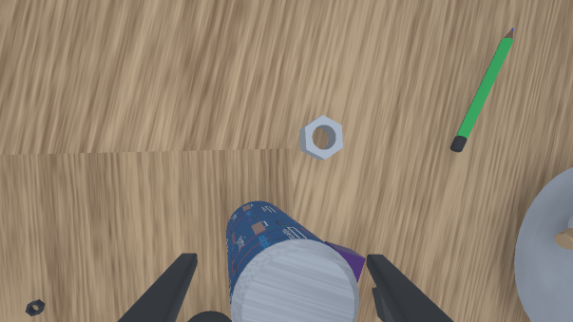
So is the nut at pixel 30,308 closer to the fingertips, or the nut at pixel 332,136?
the nut at pixel 332,136
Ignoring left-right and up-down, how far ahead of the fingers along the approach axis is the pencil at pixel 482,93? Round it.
0.17 m
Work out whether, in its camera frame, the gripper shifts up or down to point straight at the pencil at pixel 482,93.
up
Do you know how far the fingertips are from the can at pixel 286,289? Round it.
0.02 m
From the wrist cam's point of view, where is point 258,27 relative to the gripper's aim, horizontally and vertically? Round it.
0.02 m left and 0.12 m up
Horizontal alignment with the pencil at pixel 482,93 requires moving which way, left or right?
right
